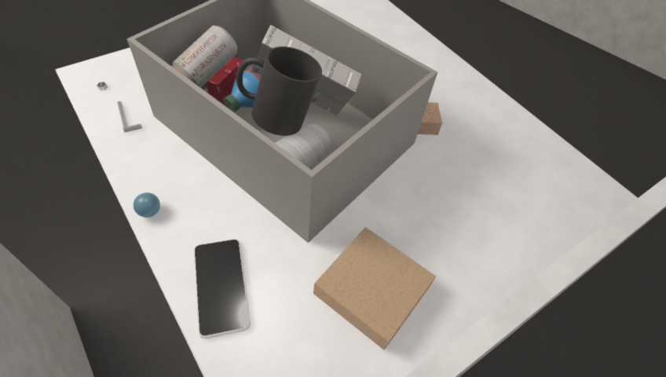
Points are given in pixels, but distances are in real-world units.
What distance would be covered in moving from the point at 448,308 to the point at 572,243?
0.853 feet

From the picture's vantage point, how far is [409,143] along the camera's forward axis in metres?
0.82

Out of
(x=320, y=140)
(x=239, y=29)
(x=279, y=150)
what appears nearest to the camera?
(x=279, y=150)

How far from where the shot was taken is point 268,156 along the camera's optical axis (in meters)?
0.61

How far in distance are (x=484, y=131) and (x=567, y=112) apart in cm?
168.2

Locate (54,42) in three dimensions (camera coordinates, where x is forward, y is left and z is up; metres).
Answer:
(2.294, 1.456, 0.762)

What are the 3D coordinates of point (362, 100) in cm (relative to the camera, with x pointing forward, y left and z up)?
(85.7, -5.8, 17.3)

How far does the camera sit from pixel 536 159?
0.84 meters

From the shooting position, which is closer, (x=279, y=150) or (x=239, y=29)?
(x=279, y=150)

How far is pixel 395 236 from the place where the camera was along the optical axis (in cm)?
71.6

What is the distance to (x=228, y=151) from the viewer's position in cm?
69.1

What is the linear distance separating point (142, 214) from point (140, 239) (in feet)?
0.13

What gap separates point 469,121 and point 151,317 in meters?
1.21

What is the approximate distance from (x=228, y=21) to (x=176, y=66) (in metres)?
0.15

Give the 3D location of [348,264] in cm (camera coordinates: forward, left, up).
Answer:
(63.8, -2.2, -11.0)

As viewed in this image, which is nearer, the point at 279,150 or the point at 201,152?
the point at 279,150

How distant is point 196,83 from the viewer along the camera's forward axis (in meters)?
0.76

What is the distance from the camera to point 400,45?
1.03m

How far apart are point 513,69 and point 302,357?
231.3 cm

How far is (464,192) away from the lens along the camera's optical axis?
0.78m

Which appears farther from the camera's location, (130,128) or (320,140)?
(130,128)

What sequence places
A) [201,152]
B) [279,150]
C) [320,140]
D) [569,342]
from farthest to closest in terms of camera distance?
[569,342], [201,152], [320,140], [279,150]

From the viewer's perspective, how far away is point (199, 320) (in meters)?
0.60
